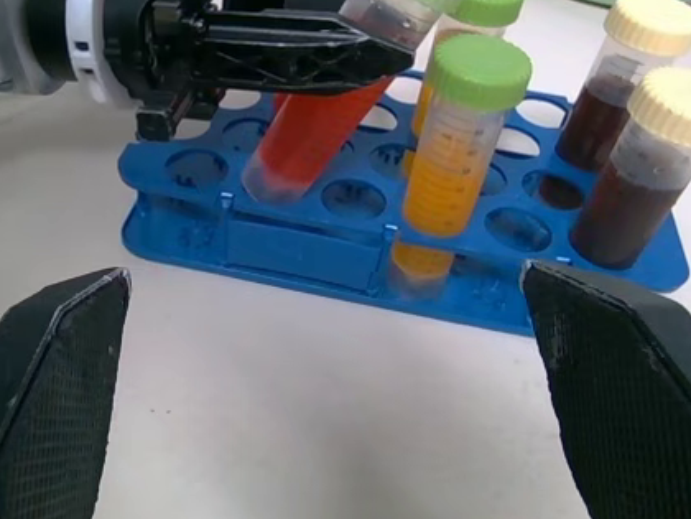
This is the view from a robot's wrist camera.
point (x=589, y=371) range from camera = 3.4 inches
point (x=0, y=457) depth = 2.2 inches
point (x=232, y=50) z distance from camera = 8.5 inches
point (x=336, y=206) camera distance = 10.9 inches
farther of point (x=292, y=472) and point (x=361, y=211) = Point (x=361, y=211)
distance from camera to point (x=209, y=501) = 8.6 inches
